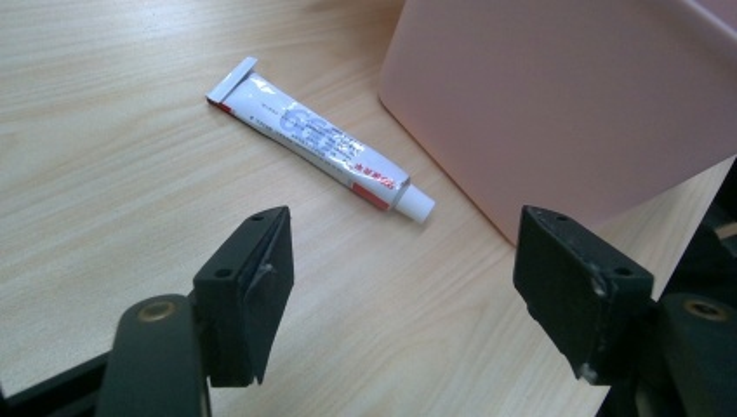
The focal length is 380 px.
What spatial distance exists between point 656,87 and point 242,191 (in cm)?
16.7

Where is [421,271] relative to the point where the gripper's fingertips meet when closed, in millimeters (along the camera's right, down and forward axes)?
(16, 23, 72)

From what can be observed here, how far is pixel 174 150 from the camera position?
0.179 m

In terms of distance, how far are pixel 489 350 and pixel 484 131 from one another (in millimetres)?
104

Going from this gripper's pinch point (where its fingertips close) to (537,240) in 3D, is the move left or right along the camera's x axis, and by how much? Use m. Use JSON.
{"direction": "right", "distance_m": 0.031}

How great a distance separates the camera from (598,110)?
140 mm

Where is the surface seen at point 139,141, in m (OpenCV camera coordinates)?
(-0.108, -0.032, 0.176)

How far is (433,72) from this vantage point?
0.189 m

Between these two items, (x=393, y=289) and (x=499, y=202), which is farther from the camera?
(x=499, y=202)

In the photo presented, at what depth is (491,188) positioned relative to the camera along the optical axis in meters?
0.197

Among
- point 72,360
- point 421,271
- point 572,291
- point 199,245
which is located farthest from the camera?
point 421,271

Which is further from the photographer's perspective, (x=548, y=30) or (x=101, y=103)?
(x=101, y=103)

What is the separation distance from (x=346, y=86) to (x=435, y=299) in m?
0.139

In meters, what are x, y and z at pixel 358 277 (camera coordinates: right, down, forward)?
(-0.005, 0.032, 0.174)

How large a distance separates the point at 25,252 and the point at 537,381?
22.0 cm

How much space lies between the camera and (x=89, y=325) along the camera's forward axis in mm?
135

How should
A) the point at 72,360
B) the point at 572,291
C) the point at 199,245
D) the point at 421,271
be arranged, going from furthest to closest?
the point at 421,271, the point at 199,245, the point at 72,360, the point at 572,291

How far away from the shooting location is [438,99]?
195 mm

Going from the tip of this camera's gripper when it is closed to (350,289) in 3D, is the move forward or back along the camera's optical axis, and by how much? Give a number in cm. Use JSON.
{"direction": "forward", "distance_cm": 5.7}

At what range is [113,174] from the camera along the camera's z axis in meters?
0.165

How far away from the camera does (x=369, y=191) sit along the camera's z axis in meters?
0.186

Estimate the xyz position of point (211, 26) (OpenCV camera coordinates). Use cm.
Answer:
(-9.5, -10.9, 22.5)

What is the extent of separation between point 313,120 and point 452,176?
83 millimetres

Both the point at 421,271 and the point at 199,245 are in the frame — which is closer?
the point at 199,245

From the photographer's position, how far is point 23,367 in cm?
12.4

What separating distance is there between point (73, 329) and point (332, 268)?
0.098 meters

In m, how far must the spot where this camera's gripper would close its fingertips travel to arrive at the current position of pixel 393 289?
0.070
